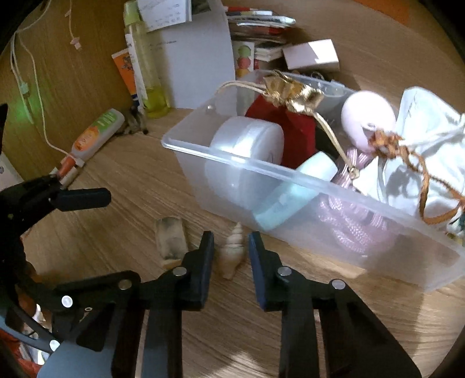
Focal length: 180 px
Grasp planning: width of the small cream spiral shell? No need to be exact.
Answer: Probably around 19 millimetres.
Let me know the depth of the tape roll. No need to be exact.
Answer: Looks like 100 millimetres.
What depth would a depth sensor at the camera report for the worn wooden block? No need to be exact.
Answer: That's 126 millimetres.
Quick one: depth of the small cream spiral shell? No need to be exact.
Answer: It's 123 millimetres away.
